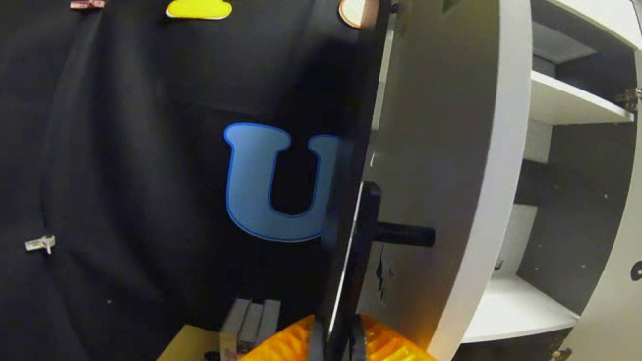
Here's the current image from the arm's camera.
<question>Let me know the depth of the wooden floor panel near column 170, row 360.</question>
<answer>594 millimeters</answer>
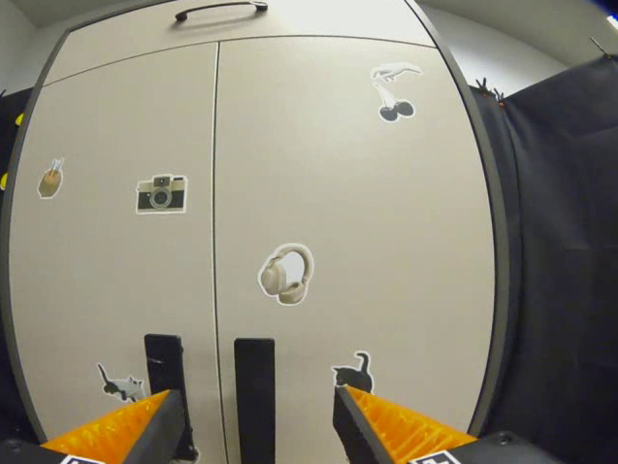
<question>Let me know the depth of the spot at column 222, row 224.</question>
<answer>254 millimeters</answer>
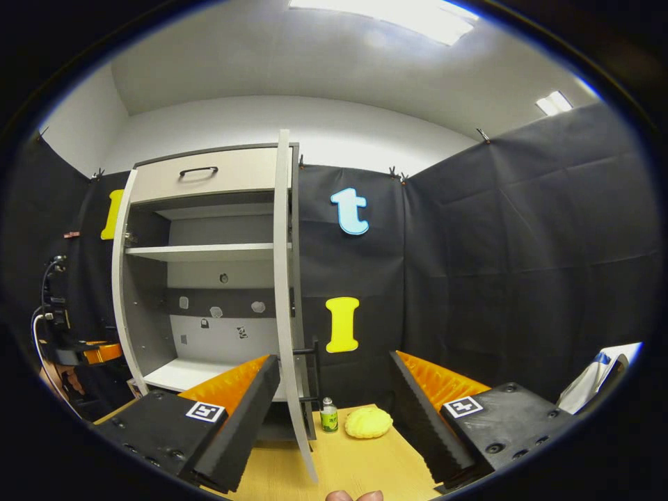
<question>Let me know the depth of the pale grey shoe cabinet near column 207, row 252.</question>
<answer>497 millimeters</answer>
